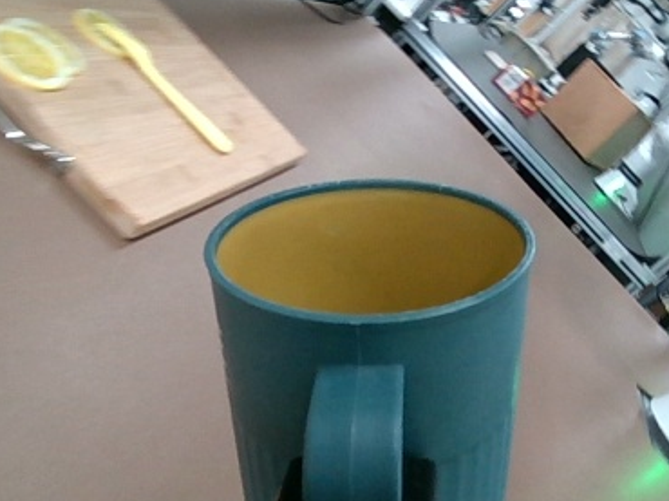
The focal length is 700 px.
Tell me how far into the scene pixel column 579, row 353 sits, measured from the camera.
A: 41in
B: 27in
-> A
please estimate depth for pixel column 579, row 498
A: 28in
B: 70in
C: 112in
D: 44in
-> A
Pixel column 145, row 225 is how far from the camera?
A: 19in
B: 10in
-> A
